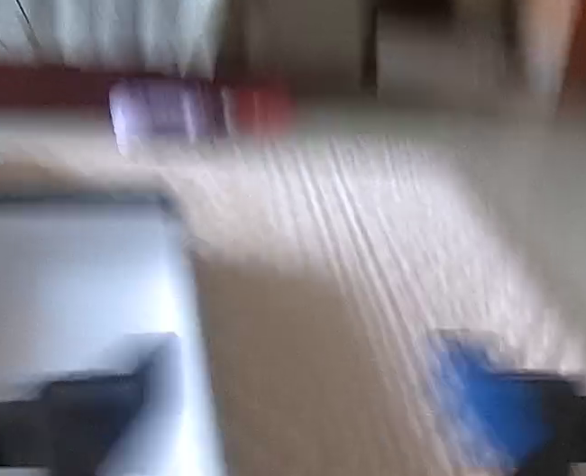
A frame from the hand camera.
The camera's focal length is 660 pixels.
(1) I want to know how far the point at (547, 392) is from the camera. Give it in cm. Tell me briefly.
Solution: The point at (547, 392) is at a depth of 8.9 centimeters.
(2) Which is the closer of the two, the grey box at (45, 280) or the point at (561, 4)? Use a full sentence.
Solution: In this photo, of the grey box at (45, 280) and the point at (561, 4), the one closer to the camera is the grey box at (45, 280).
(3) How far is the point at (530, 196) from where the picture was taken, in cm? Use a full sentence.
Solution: Relative to the camera, the point at (530, 196) sits at a depth of 181.4 centimeters.
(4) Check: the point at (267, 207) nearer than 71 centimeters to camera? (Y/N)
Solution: Y
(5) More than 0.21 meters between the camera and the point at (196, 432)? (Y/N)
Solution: Y
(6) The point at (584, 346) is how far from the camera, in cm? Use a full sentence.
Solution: The estimated depth of the point at (584, 346) from the camera is 38.0 centimeters.
